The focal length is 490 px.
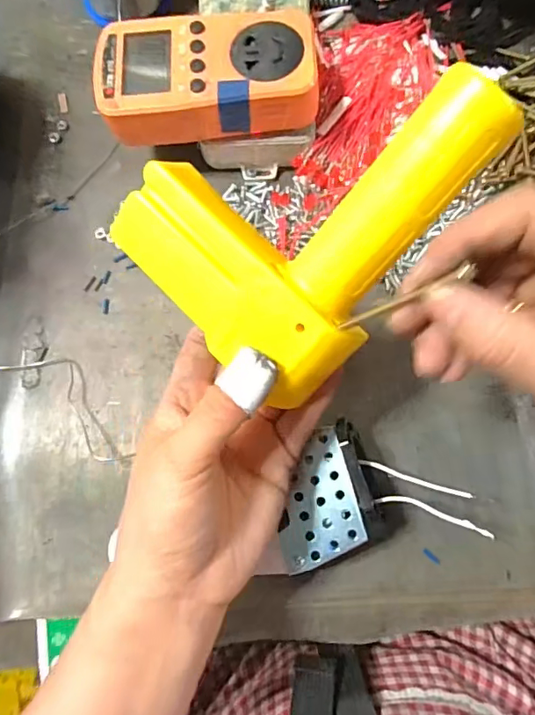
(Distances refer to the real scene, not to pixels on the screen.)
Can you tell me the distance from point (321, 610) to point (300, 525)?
2.38 inches

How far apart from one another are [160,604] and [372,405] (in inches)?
6.26

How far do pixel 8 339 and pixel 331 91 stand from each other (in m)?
0.261

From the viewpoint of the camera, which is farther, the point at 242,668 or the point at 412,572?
the point at 242,668

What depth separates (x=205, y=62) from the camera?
11.02 inches

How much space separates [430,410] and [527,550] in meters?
0.092

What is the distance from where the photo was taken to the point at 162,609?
20.0 cm

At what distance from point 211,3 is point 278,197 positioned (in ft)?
0.471

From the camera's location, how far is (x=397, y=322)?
0.180 metres

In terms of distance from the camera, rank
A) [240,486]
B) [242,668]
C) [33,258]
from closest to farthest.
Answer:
[240,486]
[33,258]
[242,668]

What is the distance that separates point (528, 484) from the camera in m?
0.278

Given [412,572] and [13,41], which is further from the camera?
[13,41]

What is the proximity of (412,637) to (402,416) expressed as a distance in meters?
0.182

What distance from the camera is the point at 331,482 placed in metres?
0.258

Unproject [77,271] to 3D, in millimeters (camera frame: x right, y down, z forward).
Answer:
(-123, -56, 325)

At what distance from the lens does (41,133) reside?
1.148 ft

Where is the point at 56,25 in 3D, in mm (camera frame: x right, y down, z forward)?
(-160, -253, 378)

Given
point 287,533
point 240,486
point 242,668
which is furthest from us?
point 242,668

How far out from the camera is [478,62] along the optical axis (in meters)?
0.349

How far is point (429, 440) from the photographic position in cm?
28.8

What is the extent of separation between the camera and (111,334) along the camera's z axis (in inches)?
12.35

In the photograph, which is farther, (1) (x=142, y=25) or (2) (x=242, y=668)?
(2) (x=242, y=668)

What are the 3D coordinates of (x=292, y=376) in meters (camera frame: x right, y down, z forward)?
(0.011, 0.008, 0.207)
